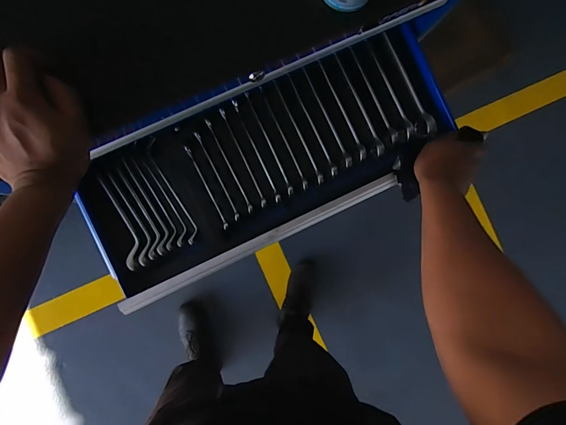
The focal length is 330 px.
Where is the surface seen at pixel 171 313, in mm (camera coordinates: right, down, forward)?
(-465, 421, 1359)

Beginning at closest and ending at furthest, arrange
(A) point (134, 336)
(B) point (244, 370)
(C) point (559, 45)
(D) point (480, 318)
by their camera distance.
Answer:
(D) point (480, 318)
(B) point (244, 370)
(A) point (134, 336)
(C) point (559, 45)

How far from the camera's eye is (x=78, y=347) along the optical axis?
1185 mm

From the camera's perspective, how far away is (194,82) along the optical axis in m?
0.391

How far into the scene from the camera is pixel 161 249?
1.627ft

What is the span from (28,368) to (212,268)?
1.102m

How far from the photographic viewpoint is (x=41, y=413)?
1.120m

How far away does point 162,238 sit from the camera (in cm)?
49.9

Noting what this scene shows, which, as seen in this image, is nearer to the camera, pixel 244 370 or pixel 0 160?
pixel 0 160

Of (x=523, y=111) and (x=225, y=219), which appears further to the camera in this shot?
(x=523, y=111)

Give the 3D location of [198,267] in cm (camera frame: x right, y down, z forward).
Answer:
(-12.3, 7.9, 47.5)

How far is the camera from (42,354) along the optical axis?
3.726ft

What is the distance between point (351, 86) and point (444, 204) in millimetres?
254

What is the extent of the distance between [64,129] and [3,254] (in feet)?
0.410

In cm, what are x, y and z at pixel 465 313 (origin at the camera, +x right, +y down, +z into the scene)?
(16.3, 9.0, 30.4)

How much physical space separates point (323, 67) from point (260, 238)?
295mm

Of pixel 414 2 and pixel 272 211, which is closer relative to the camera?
pixel 414 2

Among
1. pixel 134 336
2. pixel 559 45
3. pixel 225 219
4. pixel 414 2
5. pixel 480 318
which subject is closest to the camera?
pixel 480 318

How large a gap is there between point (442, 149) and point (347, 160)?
5.35 inches

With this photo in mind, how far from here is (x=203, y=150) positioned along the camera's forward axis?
0.511m

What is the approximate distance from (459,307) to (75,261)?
4.251 feet

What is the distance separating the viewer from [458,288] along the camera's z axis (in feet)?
1.080

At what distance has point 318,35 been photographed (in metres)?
0.397
